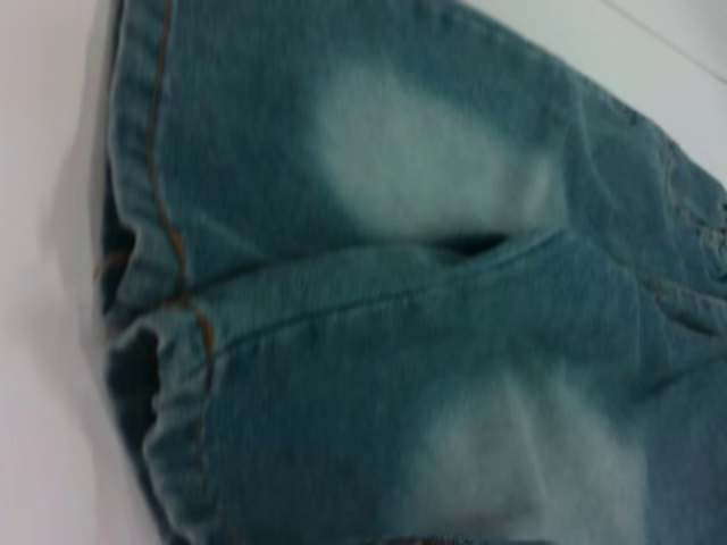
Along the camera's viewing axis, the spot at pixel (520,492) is 275 millimetres out.
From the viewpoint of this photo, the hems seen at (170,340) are 170 millimetres away.
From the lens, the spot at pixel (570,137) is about 401 millimetres away.
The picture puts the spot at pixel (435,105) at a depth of 333 millimetres.
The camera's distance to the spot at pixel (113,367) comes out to 181 millimetres.
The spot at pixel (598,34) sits 511 millimetres from the camera.
